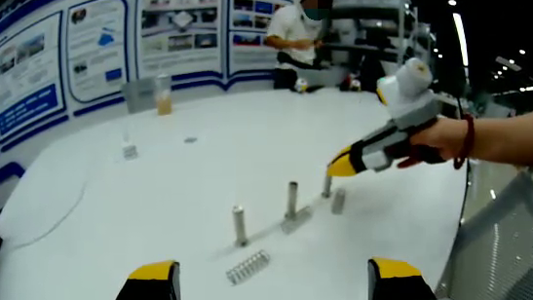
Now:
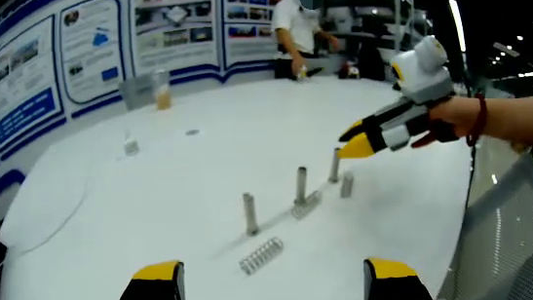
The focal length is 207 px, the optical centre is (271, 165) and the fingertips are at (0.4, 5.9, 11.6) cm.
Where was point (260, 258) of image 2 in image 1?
[247, 270]
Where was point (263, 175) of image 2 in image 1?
[256, 187]
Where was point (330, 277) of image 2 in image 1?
[317, 290]
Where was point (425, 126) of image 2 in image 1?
[407, 151]
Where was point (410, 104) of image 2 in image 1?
[394, 129]
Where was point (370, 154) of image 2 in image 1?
[354, 174]
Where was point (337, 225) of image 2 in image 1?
[327, 239]
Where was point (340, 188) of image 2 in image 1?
[331, 203]
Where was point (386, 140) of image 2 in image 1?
[366, 164]
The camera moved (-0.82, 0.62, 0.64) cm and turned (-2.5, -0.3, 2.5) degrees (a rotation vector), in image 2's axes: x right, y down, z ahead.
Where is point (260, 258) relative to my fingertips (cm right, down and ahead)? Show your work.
In image 1: (247, 270)
Lens distortion: too large to triangulate
Depth by eye ≈ 20.9 cm
Right of the camera ≈ -1.1 cm
Down from the camera ≈ 10.2 cm
Offset = (right, down, depth) - fingertips = (-1.1, 10.2, 20.9) - (0.4, 5.9, 11.6) = (-1.5, 4.3, 9.3) cm
Is that point where the fingertips would close? no
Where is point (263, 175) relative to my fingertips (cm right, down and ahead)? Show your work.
In image 1: (256, 187)
Lens distortion: small
With the camera's turn undone = (256, 187) rotated by (2.5, 0.3, -2.5) degrees = (258, 179)
Disparity in x = 258 - 263 = -5 px, too small to triangulate
Depth by eye ≈ 34.8 cm
Right of the camera = (x - centre x) * depth / focal length = (263 - 271) * 34.8 / 207 = -1.3 cm
Down from the camera = (y - centre y) * depth / focal length = (175 - 165) * 34.8 / 207 = 1.7 cm
Offset = (right, down, depth) - fingertips = (-1.3, 1.7, 34.8) - (0.4, 5.9, 11.6) = (-1.7, -4.2, 23.2) cm
Is that point where the fingertips would close? no
